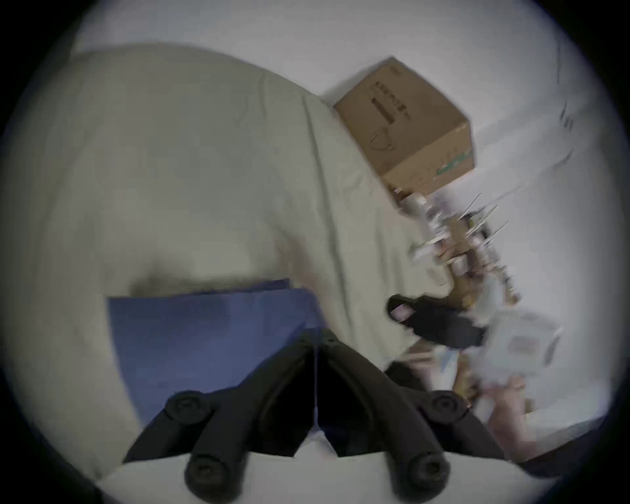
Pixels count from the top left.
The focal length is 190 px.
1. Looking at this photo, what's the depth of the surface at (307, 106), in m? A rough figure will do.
~0.61 meters
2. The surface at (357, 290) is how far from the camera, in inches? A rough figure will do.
~13 inches
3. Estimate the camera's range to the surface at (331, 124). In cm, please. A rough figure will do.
~67 centimeters
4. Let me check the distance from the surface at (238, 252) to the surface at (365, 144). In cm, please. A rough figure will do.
~83 centimeters
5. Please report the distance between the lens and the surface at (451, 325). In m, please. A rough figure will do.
~0.15 meters
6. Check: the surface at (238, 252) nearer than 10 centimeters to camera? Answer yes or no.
No
